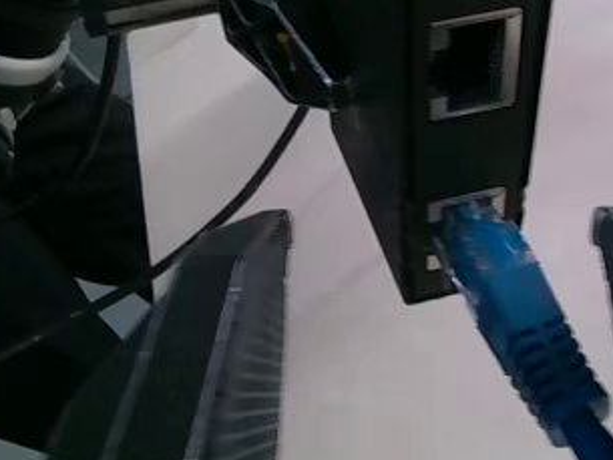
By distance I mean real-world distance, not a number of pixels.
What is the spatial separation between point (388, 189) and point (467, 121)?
0.64 inches

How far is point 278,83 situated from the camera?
0.401 ft

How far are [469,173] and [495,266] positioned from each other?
0.052ft

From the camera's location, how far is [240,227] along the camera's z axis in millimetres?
105

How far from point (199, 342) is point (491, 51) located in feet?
0.154

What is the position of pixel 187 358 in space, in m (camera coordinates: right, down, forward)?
(-0.010, 0.011, 0.070)

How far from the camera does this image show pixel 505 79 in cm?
9.2

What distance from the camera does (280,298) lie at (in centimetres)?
10.6

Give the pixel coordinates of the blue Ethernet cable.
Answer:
(537, 342)

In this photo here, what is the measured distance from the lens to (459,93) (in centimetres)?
9.3

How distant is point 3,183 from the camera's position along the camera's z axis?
295mm

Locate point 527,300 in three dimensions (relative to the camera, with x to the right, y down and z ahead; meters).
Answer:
(0.024, 0.008, 0.085)

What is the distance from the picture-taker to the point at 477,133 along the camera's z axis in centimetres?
9.7

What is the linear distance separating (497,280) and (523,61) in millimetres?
26

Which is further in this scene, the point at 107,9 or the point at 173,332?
the point at 107,9

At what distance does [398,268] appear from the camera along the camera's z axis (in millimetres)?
112
